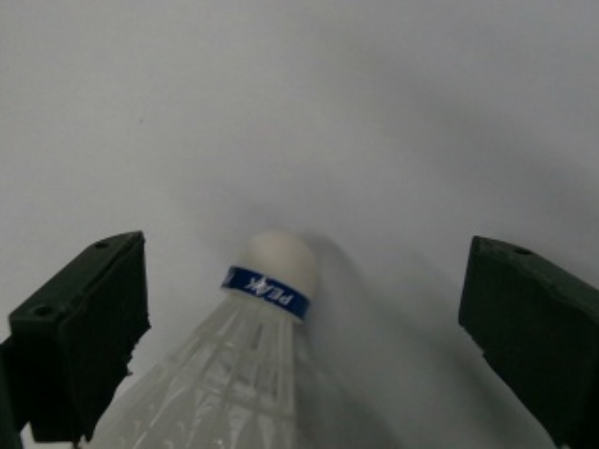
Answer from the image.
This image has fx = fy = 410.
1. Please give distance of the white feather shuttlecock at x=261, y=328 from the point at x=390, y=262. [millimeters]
About 46 mm.
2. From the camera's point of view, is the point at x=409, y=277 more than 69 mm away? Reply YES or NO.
YES.
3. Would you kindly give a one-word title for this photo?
Shuttlecock
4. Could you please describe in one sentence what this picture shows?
A white shuttlecock with a blue band around its base lies on a plain pale surface between the two dark jaws of a gripper.
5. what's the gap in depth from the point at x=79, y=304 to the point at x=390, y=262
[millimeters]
About 60 mm.
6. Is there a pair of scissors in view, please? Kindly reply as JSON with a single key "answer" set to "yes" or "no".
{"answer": "no"}
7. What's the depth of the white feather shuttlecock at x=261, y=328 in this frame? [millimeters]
About 101 mm.
